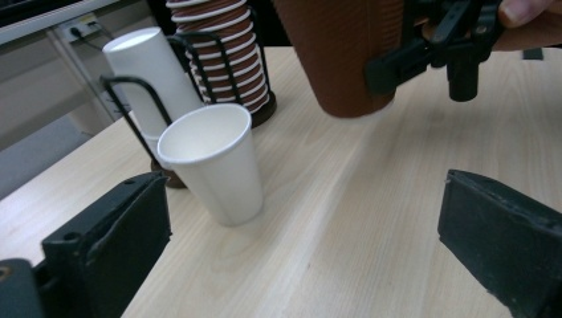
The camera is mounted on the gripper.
Q: Determine if the brown cup located at (342,32) sits right or left of the white cup located at (206,146) in the picture.
A: right
Q: Is the white cup located at (206,146) wider than 3 centimetres across? Write 1 for yes and 0 for no.
A: 1
Q: Which direction in the image, down or up, should the white cup located at (206,146) be moved toward the brown cup located at (342,32)?
A: up
